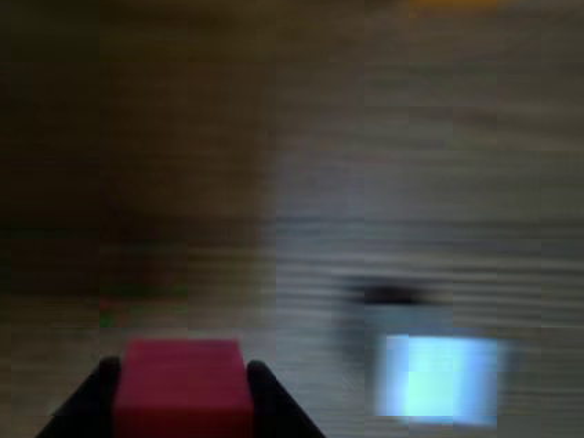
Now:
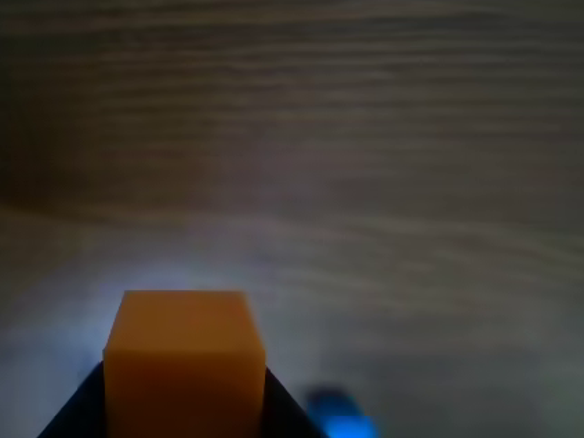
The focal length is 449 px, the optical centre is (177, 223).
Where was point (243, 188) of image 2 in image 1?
out of view
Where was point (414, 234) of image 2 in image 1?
out of view
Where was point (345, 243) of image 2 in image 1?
out of view
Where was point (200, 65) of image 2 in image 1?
out of view
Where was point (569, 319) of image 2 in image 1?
out of view
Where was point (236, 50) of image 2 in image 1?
out of view
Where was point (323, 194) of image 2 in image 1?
out of view
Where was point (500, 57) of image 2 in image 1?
out of view
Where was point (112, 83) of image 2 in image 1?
out of view
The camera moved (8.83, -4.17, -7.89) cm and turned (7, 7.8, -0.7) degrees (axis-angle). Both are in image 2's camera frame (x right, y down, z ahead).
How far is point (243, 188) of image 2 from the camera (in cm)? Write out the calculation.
In image 1: out of view, so can't triangulate
Depth by eye ≈ 24.1 cm
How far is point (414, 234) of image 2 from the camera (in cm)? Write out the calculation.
In image 1: out of view, so can't triangulate
Depth by eye ≈ 25.6 cm
